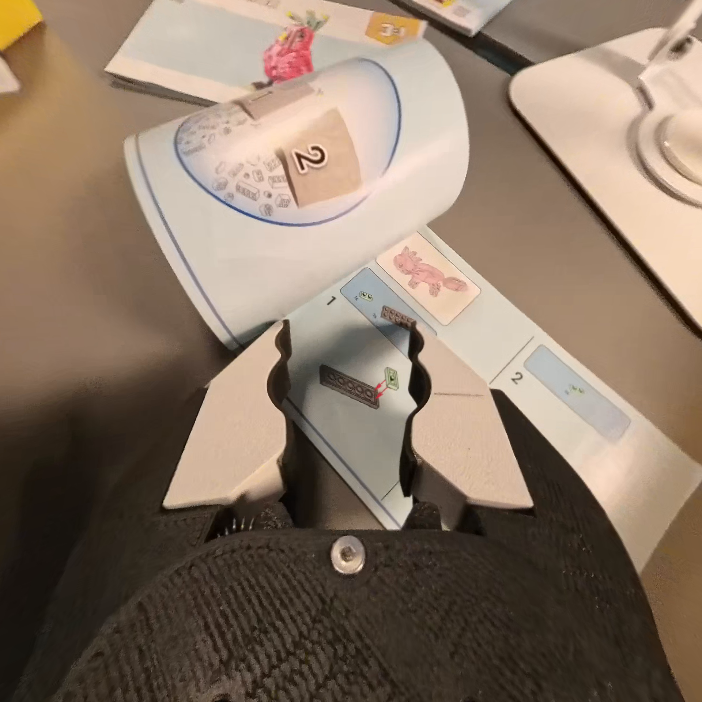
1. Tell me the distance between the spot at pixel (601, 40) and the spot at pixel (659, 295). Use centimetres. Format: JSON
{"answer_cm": 21.4}
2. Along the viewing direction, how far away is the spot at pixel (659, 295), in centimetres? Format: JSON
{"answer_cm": 16.5}
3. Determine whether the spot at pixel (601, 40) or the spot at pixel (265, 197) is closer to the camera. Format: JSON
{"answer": "spot at pixel (265, 197)"}
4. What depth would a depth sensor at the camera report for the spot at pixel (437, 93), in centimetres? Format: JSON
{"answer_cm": 11.4}
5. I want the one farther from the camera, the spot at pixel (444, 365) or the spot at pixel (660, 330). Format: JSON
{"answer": "spot at pixel (660, 330)"}
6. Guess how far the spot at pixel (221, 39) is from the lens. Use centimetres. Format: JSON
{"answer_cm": 21.1}
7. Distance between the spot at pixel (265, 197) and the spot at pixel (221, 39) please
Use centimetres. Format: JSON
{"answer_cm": 21.0}
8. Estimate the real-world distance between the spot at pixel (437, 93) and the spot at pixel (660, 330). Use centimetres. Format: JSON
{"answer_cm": 16.6}
